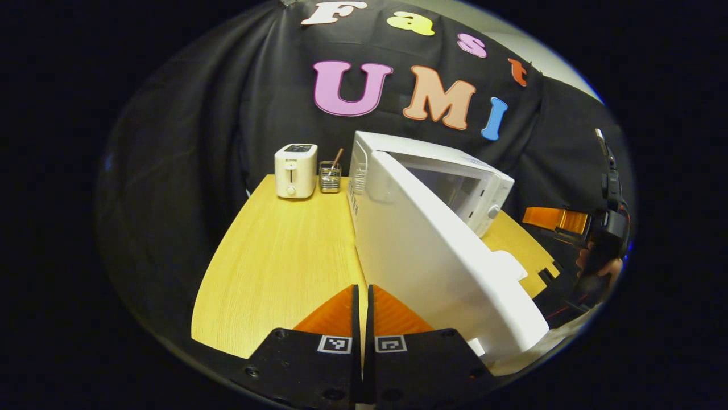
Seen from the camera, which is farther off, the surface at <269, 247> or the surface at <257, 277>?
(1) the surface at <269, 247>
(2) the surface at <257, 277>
(1) the surface at <269, 247>
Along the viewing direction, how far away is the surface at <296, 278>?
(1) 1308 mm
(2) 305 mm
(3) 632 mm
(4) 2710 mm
(2) 305 mm
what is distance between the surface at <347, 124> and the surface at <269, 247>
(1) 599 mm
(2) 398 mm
(1) 599 mm
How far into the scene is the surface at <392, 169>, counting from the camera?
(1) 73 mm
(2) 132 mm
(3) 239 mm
(3) 239 mm
